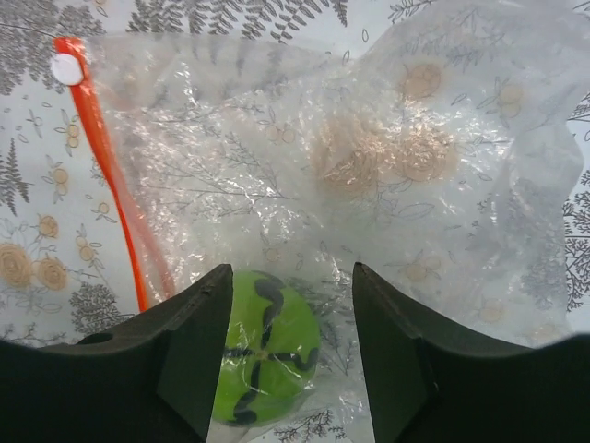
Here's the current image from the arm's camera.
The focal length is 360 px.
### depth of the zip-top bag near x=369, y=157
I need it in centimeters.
Approx. 20.7 cm.

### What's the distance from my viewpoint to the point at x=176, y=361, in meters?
Approx. 0.081 m.

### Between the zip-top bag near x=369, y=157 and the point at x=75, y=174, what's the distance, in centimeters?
Approx. 21.2 cm.

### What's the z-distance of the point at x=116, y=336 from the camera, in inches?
Approx. 3.0 in.

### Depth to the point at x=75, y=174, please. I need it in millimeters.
Approx. 264 mm.

